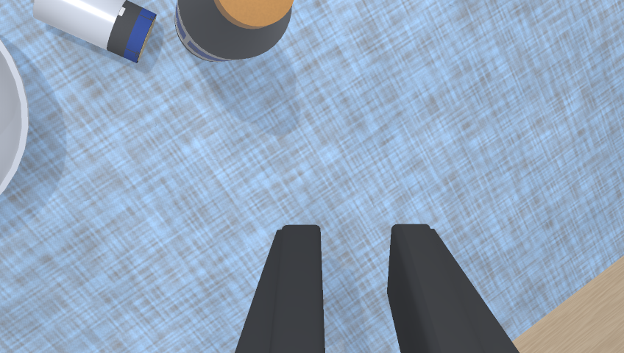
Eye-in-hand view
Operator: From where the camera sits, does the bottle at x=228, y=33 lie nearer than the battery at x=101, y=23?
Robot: Yes.
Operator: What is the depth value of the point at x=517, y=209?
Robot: 0.436 metres.
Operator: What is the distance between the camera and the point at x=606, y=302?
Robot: 1.362 metres.
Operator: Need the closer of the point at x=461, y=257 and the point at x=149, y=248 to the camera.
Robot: The point at x=149, y=248.
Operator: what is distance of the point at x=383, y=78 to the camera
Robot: 0.374 metres.
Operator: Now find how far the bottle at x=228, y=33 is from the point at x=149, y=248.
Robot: 0.201 metres.
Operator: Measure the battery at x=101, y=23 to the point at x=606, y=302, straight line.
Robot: 1.499 metres.
